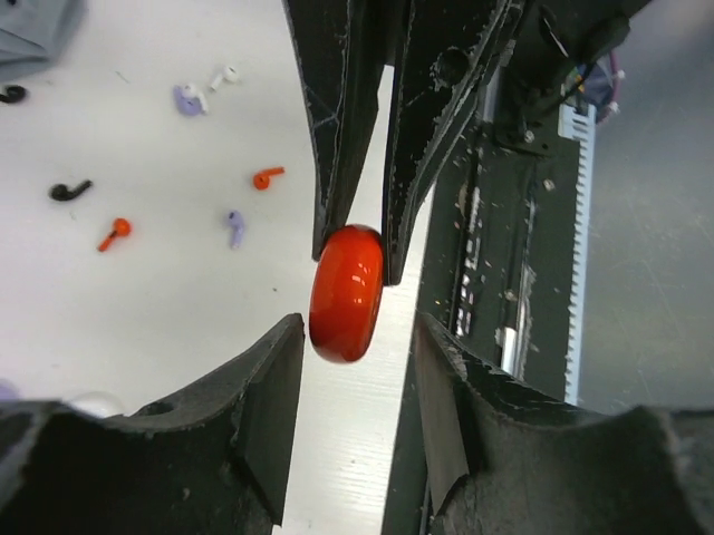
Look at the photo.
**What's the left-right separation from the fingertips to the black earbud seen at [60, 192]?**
24.7 centimetres to the left.

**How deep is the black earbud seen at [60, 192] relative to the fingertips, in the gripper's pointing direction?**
19.6 centimetres.

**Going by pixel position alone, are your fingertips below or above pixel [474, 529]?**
Above.

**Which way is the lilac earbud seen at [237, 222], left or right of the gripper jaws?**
Left.

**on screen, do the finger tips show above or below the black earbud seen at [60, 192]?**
Below.

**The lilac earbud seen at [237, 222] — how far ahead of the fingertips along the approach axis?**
19.0 centimetres.

